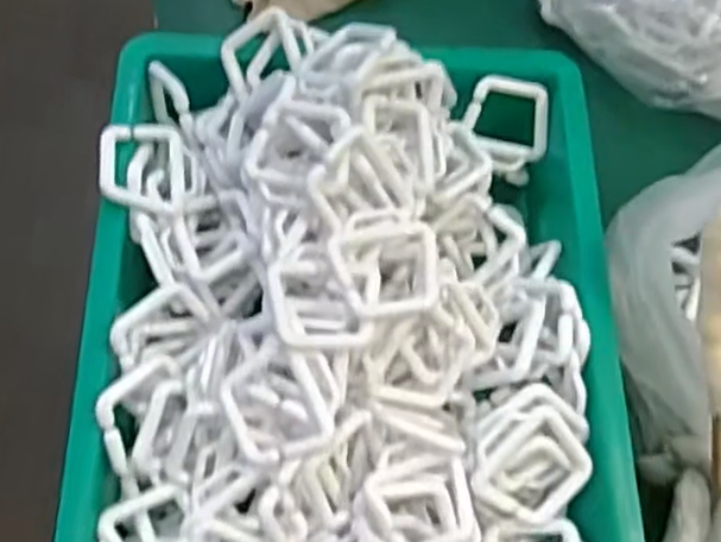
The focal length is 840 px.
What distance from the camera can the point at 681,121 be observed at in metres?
0.617

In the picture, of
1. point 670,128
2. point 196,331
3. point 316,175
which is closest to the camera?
point 316,175

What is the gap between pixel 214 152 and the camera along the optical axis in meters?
0.458

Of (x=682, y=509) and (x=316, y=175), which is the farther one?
(x=682, y=509)

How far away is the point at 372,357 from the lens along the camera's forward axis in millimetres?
400

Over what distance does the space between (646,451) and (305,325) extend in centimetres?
22.8

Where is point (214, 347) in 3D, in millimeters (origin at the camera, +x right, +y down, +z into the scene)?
(-71, 37, 405)

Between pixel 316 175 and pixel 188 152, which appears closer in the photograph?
pixel 316 175

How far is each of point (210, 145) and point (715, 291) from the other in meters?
0.266

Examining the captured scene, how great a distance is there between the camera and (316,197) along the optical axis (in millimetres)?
390

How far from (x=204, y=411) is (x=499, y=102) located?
9.96 inches

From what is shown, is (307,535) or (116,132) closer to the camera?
(307,535)

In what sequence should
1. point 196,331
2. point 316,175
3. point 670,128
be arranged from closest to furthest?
1. point 316,175
2. point 196,331
3. point 670,128

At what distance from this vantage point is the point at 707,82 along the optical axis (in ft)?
1.771

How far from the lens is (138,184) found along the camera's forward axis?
0.436 m

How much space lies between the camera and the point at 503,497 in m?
0.412

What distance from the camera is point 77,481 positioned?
1.246ft

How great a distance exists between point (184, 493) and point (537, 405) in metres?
0.174

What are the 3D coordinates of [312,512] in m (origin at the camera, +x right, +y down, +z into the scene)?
(-0.023, 0.115, 0.403)

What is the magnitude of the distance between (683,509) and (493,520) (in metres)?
0.098

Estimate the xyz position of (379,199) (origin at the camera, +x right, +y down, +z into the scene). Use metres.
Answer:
(0.009, -0.035, 0.402)

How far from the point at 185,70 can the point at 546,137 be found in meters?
0.216

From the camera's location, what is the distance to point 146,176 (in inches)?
17.57
